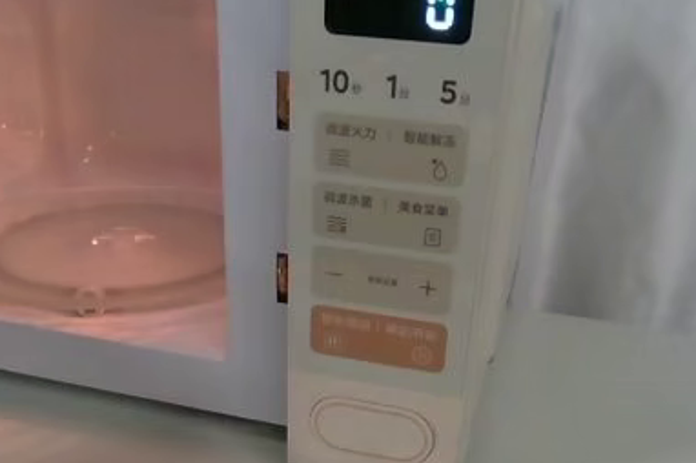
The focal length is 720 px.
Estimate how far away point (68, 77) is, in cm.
62.4
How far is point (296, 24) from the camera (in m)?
0.258
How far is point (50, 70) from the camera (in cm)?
61.5
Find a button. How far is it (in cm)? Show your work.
Location: (374, 434)
Endpoints: (310, 418), (434, 441)
Size in the image = sqrt((434 - 310)^2 + (441 - 418)^2) = 126 px
Physical size ≈ 5.8 cm
Distance = focal length * physical size / size in the image = 720 * 5.8 / 126 = 33.1 cm
